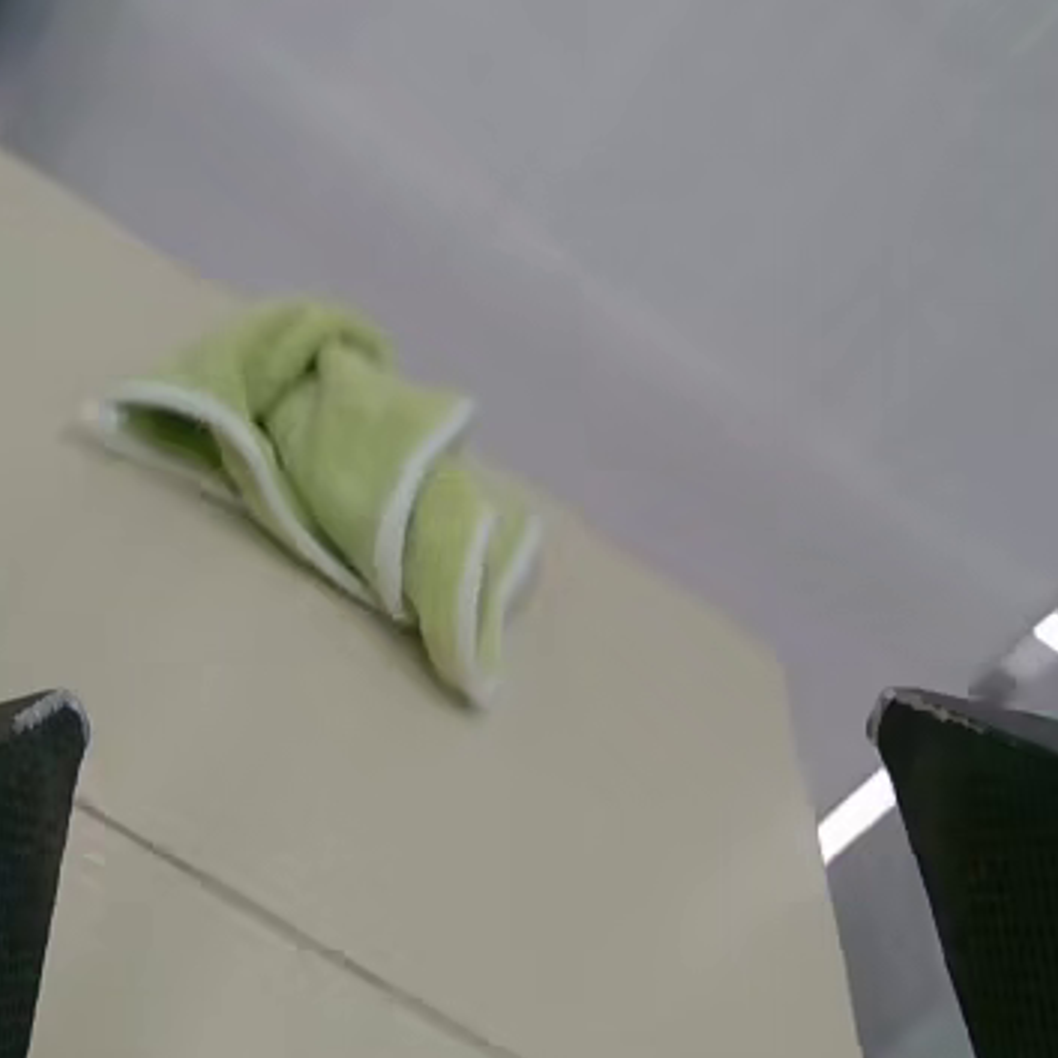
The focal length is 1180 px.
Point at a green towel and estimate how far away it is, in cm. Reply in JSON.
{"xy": [289, 418], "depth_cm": 47.6}
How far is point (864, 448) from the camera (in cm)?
77.1
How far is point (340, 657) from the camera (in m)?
0.46
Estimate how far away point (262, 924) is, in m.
0.34
